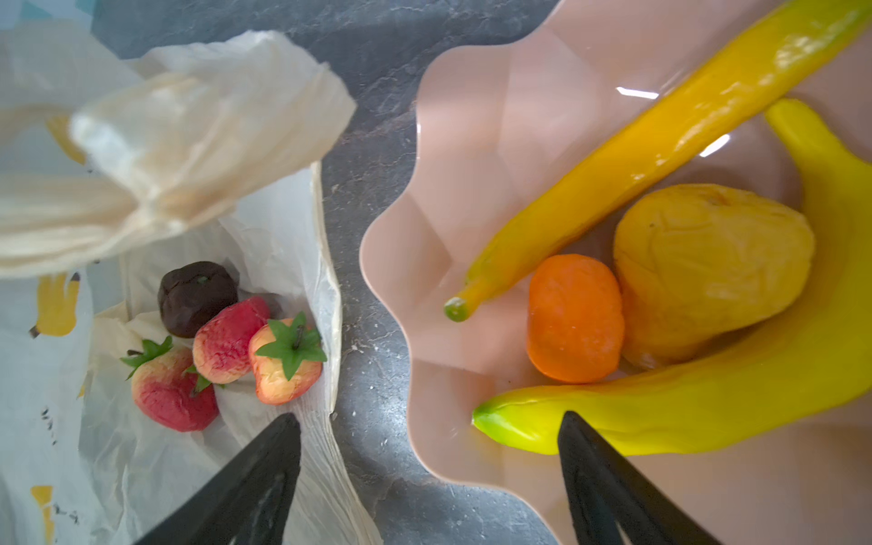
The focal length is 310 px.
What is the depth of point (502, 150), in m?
0.18
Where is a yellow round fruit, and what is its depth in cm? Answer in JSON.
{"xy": [713, 269], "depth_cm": 11.3}
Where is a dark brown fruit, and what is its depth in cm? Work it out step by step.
Position in the image: (196, 295)
Endpoints: (172, 270), (211, 318)
Span in pixels = sqrt((211 - 172)**2 + (318 - 270)**2) = 62 px
Actual span ~ 5.4 cm
Distance = focal length * actual span / span in pixels = 310 * 5.4 / 62 = 27.0 cm
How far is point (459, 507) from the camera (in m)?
0.20
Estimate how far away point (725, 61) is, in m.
0.13
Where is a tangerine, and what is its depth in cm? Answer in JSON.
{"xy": [572, 318], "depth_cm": 13.9}
